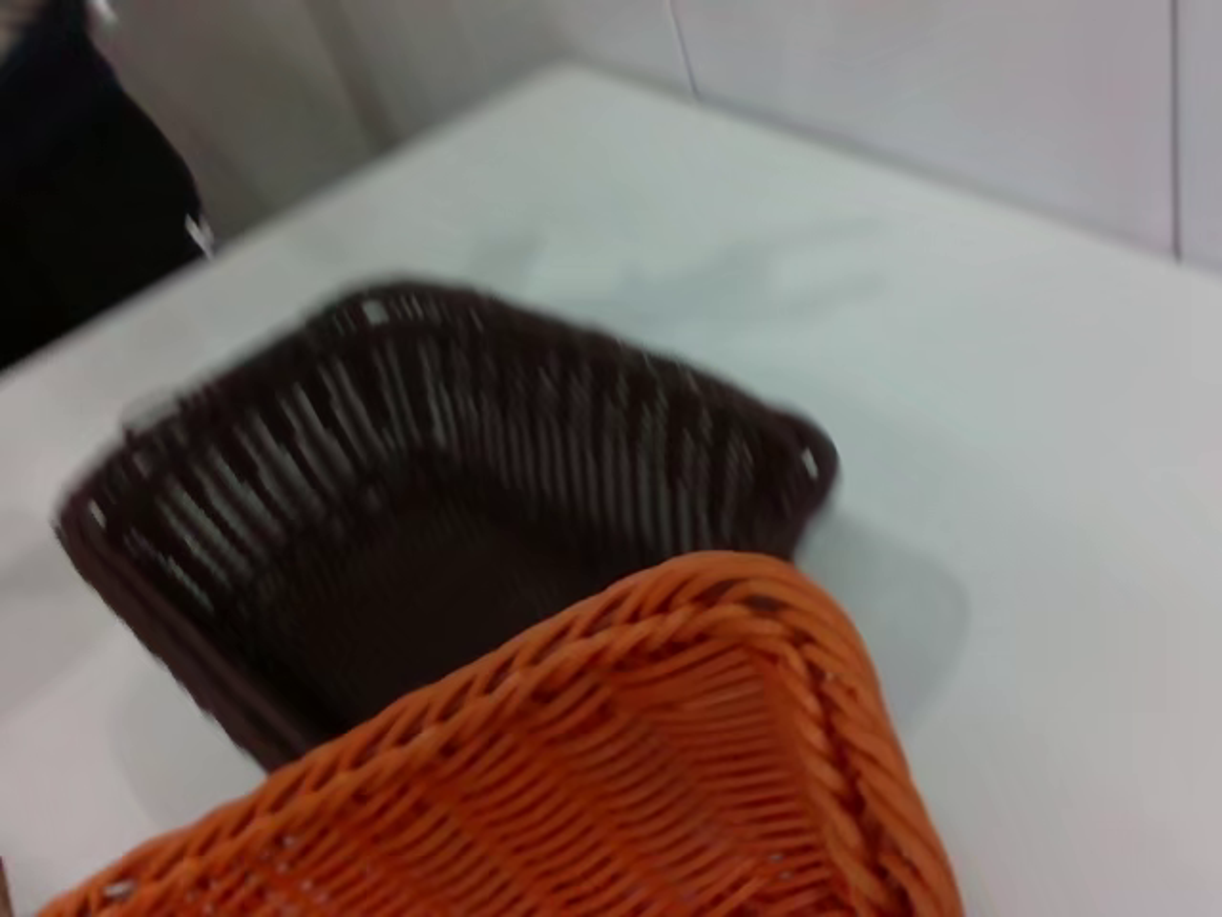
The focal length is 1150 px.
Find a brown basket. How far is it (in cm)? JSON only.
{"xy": [440, 467], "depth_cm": 57.8}
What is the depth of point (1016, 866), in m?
0.38
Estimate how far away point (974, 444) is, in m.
0.54
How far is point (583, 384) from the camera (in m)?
0.50
